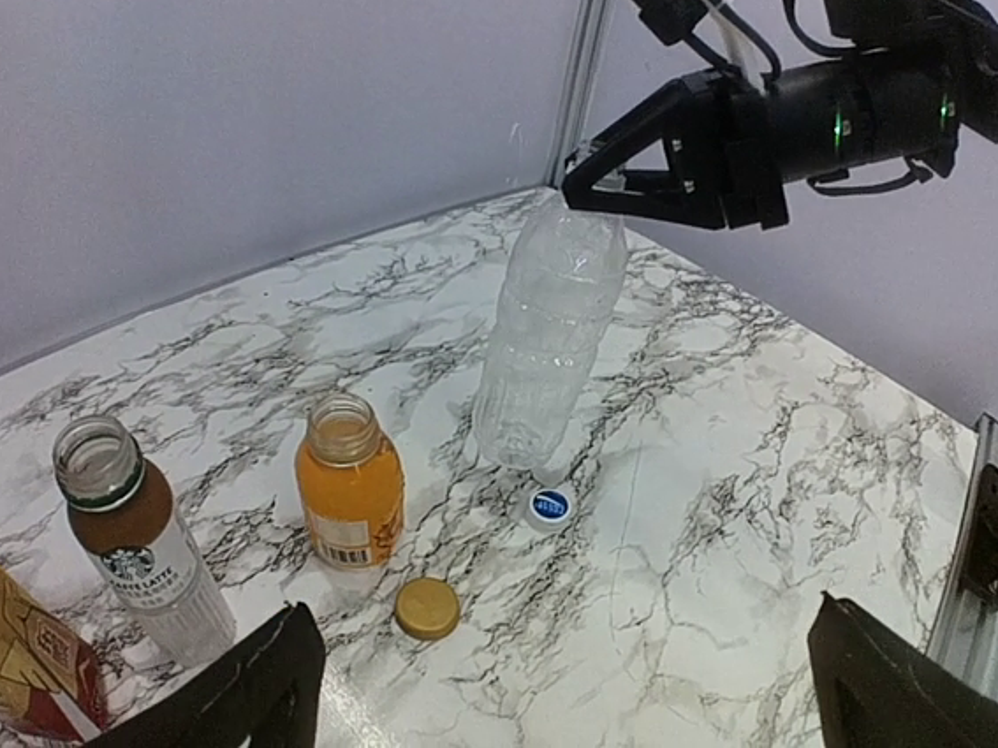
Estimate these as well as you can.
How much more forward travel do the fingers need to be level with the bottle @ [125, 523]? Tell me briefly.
The bottle @ [125, 523]: 0.076 m.
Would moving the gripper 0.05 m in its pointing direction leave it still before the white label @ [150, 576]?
yep
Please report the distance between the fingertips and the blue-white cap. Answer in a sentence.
I'd put it at 0.310 m.
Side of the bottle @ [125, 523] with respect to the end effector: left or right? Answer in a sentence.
The answer is left.
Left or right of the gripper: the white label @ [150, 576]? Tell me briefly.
Confirmed: left.
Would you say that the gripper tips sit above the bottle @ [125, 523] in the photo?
Nope.
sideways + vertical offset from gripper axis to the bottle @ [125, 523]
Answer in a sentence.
The alignment correction needed for the bottle @ [125, 523] in the gripper frame is 0.177 m left and 0.060 m down.
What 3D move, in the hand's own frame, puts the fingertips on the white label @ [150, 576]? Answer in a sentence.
The gripper should go 0.183 m left, 0.094 m down and 0.079 m forward.
